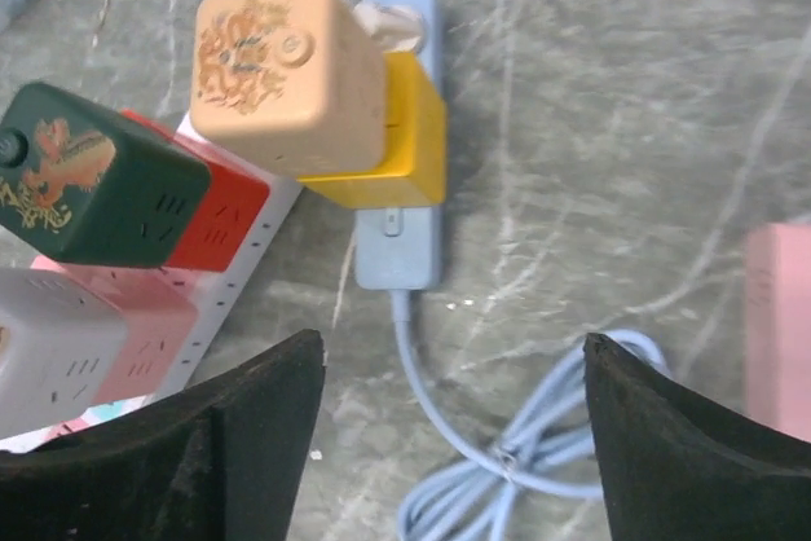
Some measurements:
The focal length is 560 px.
Using a heat-style depth colormap where near is light and far is dark, would the light blue socket strip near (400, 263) or the dark green plug cube near (84, 184) be the darker patch? Answer the light blue socket strip or the dark green plug cube near (84, 184).

the light blue socket strip

A laser rangefinder at the camera fires one pulse that strikes both the dark green plug cube near (84, 184) and the light blue socket strip. Does the reflection off the dark green plug cube near (84, 184) come back earlier?

yes

Suppose the dark green plug cube near (84, 184) moved straight down the image without any sideways drift. Would it end up in the right half of the frame?

no

Cutting a strip off one side of this photo to lose the dark green plug cube near (84, 184) but keep the light blue socket strip, which side should I cut, right or left?

left

